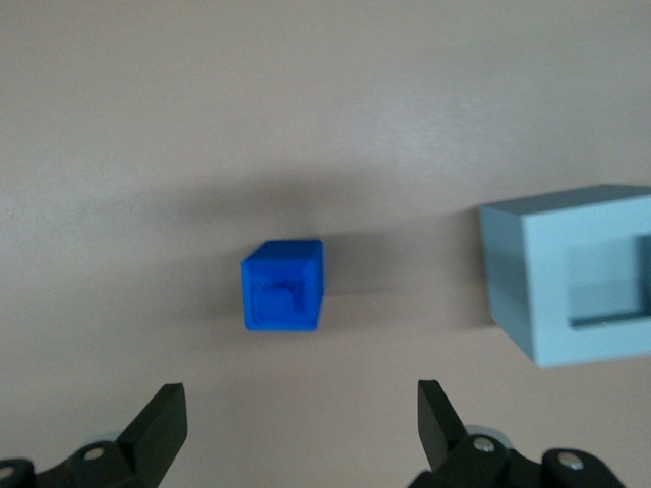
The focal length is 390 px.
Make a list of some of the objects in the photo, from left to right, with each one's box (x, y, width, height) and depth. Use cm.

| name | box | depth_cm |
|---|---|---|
| blue cube | [241, 240, 83, 91] | 24.0 |
| light blue box | [480, 185, 171, 182] | 22.9 |

